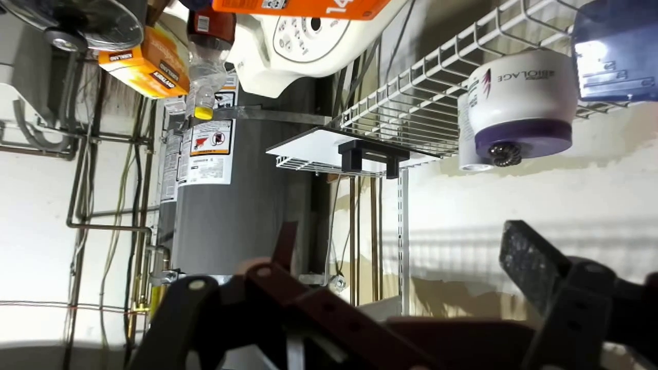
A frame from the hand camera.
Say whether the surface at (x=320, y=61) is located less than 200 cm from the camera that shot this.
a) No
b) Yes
b) Yes
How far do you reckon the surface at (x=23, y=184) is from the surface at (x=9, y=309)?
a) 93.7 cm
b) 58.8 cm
b) 58.8 cm
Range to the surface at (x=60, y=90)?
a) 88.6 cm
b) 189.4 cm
b) 189.4 cm
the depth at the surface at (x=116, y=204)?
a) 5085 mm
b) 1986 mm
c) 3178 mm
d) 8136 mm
b) 1986 mm
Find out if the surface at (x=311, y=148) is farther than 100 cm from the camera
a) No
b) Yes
a) No
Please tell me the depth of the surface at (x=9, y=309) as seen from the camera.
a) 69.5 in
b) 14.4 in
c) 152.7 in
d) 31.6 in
a) 69.5 in
